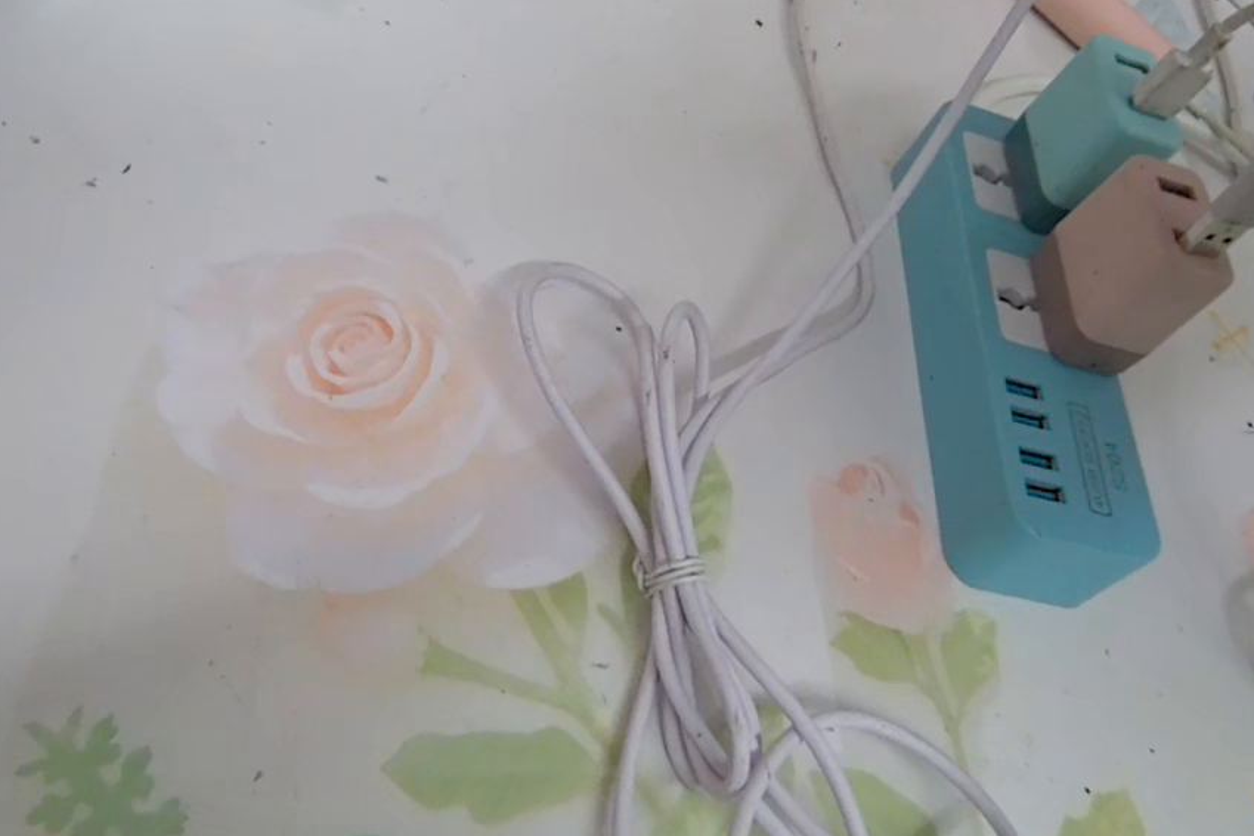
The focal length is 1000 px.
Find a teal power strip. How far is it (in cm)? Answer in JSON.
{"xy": [1050, 535], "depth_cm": 27.1}
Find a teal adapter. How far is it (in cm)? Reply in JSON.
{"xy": [1080, 129], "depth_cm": 30.9}
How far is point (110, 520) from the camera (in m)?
0.222
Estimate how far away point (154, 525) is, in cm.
22.5
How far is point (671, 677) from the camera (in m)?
0.242
